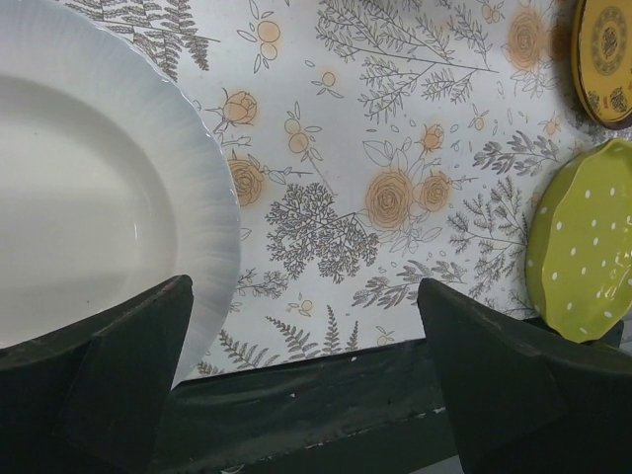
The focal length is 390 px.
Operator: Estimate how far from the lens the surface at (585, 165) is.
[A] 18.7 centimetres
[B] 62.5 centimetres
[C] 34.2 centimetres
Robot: [C]
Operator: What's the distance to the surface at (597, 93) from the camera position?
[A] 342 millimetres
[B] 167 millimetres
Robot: [A]
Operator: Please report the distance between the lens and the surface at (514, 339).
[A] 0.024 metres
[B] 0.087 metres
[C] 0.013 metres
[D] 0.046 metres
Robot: [B]
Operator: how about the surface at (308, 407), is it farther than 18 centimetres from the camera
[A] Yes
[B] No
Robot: [A]
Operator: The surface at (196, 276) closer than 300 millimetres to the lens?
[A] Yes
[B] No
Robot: [A]
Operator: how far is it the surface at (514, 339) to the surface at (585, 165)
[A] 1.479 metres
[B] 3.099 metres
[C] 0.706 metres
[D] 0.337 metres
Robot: [D]
